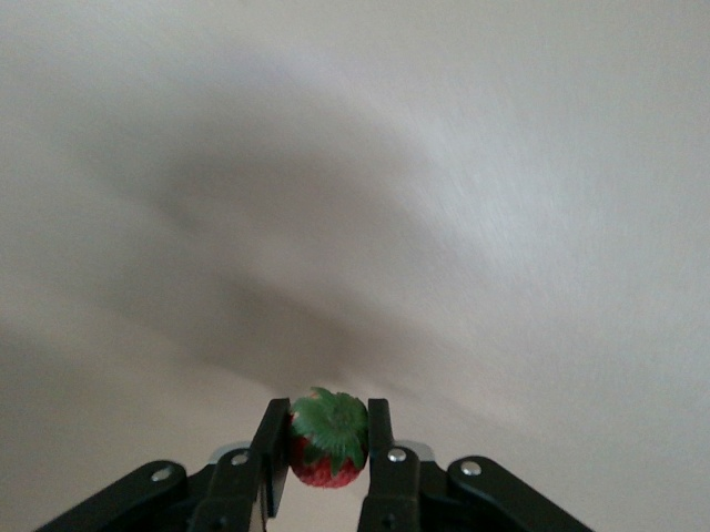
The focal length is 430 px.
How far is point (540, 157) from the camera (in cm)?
17.1
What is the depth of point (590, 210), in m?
0.175
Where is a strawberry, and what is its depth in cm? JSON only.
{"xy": [328, 439], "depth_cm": 13.8}
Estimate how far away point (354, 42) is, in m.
0.163
